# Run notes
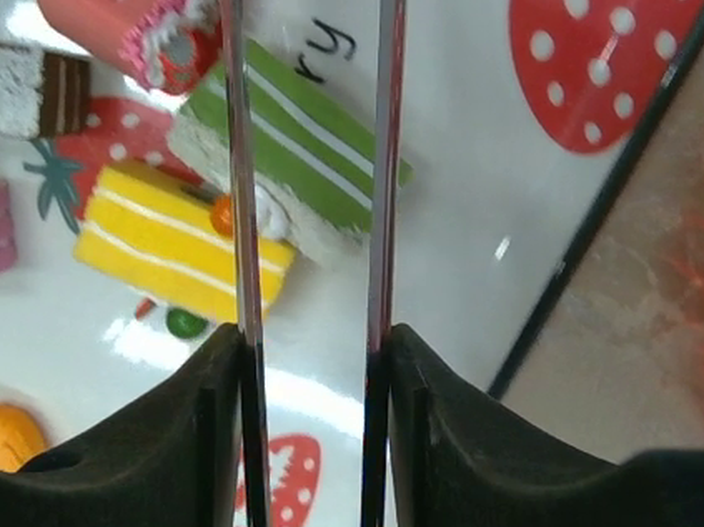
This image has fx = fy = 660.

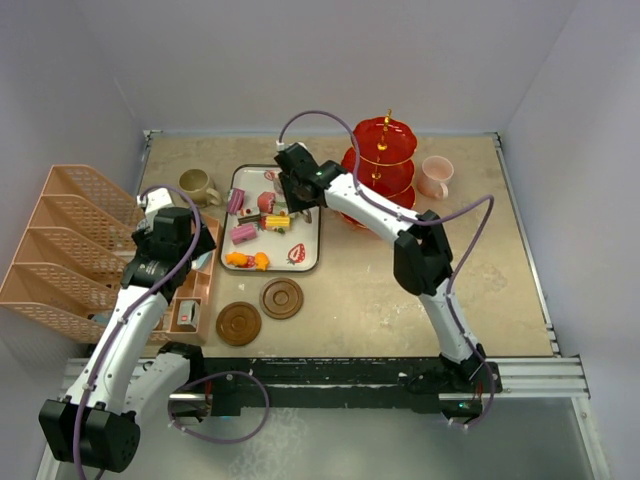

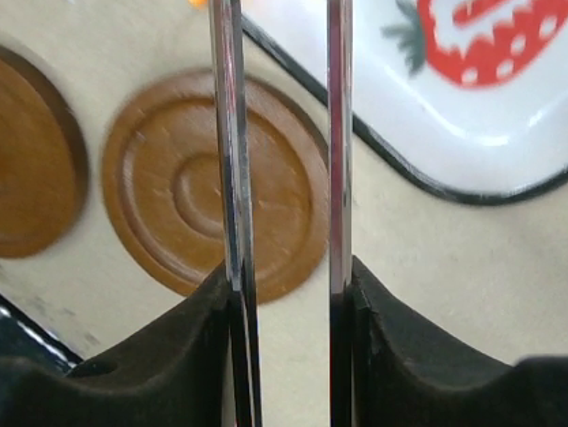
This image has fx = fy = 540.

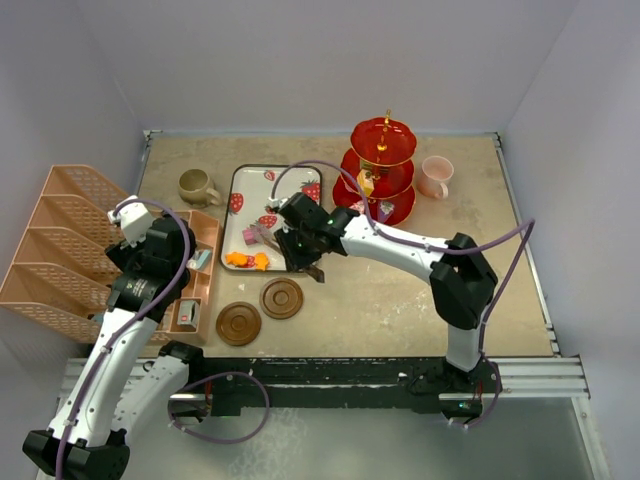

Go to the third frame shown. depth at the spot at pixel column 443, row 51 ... 192 mm
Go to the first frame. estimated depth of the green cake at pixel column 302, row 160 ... 185 mm
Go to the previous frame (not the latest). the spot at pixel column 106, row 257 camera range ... 277 mm
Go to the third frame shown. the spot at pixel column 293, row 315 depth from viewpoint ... 260 mm
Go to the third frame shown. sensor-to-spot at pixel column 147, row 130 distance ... 231 mm
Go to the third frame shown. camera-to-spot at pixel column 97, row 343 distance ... 303 mm
